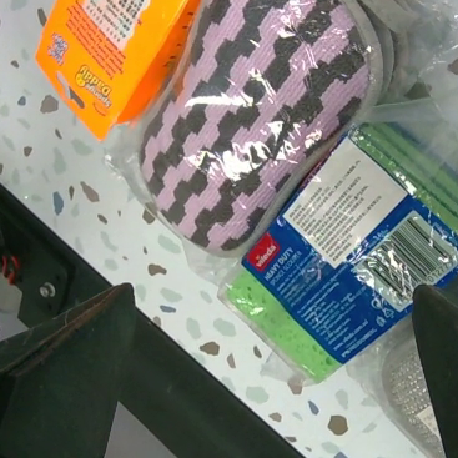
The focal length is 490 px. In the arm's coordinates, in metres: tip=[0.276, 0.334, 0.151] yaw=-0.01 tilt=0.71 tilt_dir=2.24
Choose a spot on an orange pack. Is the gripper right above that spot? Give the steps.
Orange pack: at (119, 24)
Where the gripper would land: (358, 226)
Error right in the picture ≈ -0.137 m
Error up in the picture ≈ 0.086 m
Picture right, in the arm's axes = (cos(yaw), sin(yaw)) = (cos(-0.01), sin(-0.01)) = (1.000, -0.010)
Picture up, in the arm's axes = (-sin(yaw), cos(yaw)) = (0.010, 1.000)
Move = error right · picture right + error up · picture up = -0.137 · (1.000, -0.010) + 0.086 · (0.010, 1.000) = (-0.136, 0.087) m
Target = tip + move = (0.276, 0.334) + (-0.136, 0.087) = (0.140, 0.421) m
Distance to move = √((-0.136)² + 0.087²) = 0.161 m
Lined up (within 0.02 m)? 0.161 ≥ 0.02, so no
